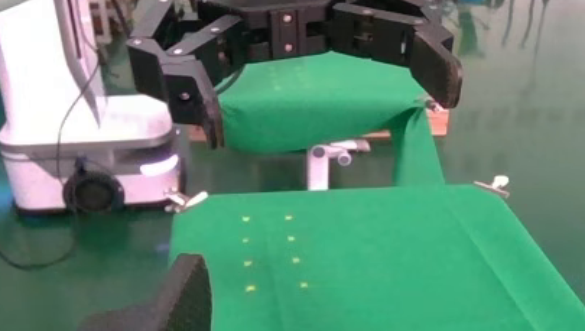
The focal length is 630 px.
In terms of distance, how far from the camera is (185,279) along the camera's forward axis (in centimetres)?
13.3

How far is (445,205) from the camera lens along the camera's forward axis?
2.953 feet

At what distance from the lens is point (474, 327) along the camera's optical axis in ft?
2.231

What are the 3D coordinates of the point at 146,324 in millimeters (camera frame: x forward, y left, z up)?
(118, 27, -30)

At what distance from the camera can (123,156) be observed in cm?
158.4

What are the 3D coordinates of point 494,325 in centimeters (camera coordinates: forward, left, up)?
(68.2, -23.0, -18.2)

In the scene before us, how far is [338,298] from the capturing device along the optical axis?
73.3 centimetres

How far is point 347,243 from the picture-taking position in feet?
2.710

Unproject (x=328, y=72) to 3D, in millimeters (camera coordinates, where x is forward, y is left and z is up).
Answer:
(1296, -77, 183)

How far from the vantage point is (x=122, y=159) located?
158.7cm

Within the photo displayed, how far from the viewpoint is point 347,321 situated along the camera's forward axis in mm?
697

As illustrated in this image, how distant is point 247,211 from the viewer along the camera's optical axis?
900 mm
